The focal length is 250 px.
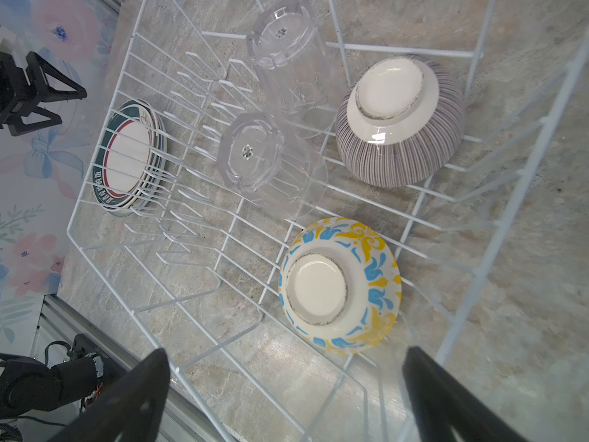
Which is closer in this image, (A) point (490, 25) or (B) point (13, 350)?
(A) point (490, 25)

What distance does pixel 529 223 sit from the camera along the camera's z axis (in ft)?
0.689

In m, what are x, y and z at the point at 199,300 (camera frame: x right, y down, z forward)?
(-0.142, 0.110, 0.364)

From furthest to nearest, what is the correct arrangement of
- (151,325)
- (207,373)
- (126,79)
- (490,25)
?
(126,79)
(151,325)
(207,373)
(490,25)

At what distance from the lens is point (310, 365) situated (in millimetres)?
276

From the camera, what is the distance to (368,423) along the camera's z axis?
9.53 inches

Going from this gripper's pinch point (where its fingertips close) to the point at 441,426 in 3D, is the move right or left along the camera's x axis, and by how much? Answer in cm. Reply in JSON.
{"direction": "right", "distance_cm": 5.0}

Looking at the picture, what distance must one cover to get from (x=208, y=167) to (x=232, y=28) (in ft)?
0.739

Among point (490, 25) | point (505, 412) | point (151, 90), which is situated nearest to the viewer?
point (505, 412)

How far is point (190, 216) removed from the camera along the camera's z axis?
397 mm

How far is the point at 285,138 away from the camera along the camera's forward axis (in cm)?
20.4

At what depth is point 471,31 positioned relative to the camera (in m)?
0.248

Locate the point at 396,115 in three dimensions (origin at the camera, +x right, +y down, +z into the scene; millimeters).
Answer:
(74, -73, 185)

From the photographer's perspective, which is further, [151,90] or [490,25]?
[151,90]

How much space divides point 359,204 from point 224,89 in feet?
0.958

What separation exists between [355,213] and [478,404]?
8.57 inches

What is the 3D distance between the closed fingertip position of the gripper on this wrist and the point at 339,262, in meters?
0.112

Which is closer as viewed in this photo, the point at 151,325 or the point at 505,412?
the point at 505,412

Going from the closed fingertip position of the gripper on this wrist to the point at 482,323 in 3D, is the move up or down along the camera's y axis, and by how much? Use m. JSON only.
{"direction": "down", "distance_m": 0.031}

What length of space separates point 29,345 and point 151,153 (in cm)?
60.5

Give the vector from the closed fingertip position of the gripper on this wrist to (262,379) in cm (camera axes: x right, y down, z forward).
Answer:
(-3.5, 13.0, 20.5)

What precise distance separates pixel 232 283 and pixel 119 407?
278 millimetres

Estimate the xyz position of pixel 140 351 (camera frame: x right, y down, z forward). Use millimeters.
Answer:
(-261, 207, 411)

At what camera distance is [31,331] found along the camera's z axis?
591mm

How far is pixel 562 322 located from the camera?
19.3 cm

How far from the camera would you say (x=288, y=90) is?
0.229 meters

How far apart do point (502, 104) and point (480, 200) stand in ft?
0.274
